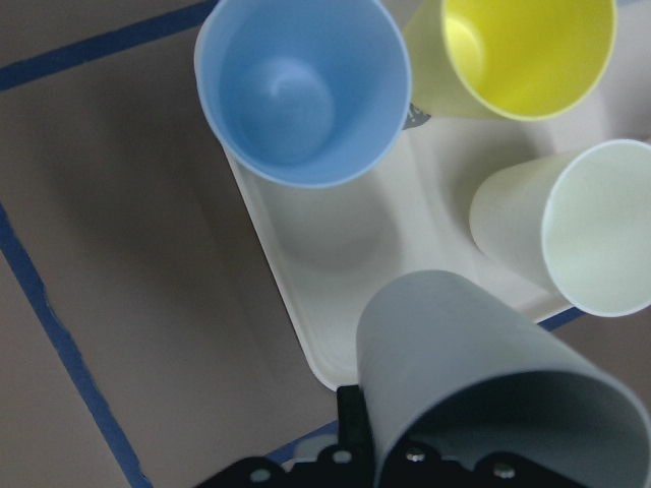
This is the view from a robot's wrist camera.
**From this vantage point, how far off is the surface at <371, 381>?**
14.0 centimeters

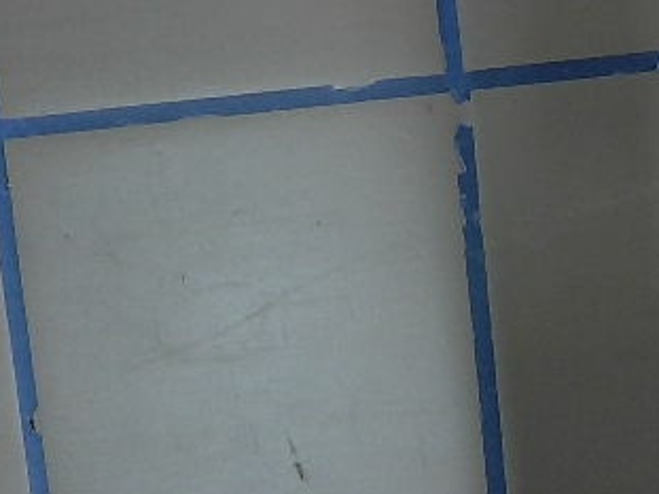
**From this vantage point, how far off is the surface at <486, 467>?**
52.4 centimeters

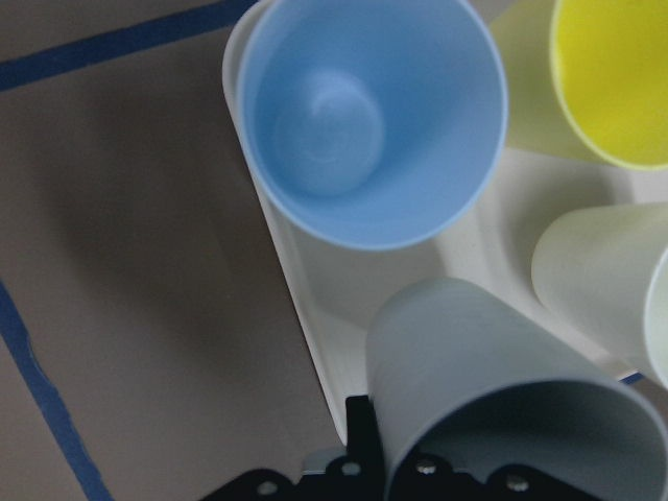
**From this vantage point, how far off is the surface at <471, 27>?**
13.2 centimeters

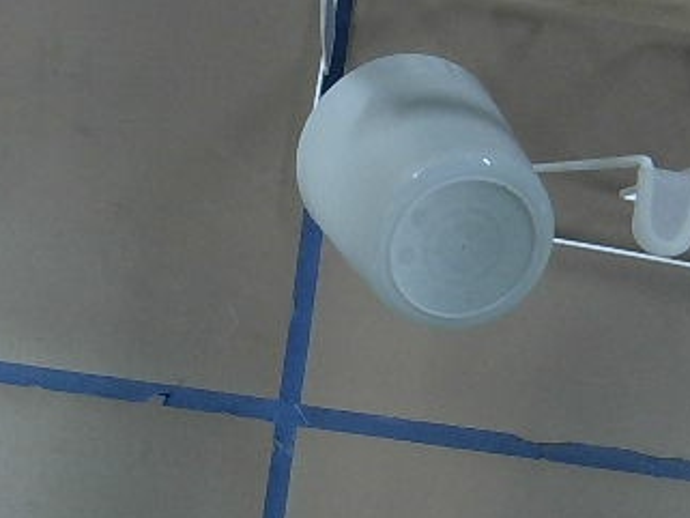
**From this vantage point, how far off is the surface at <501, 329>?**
45.1 centimeters

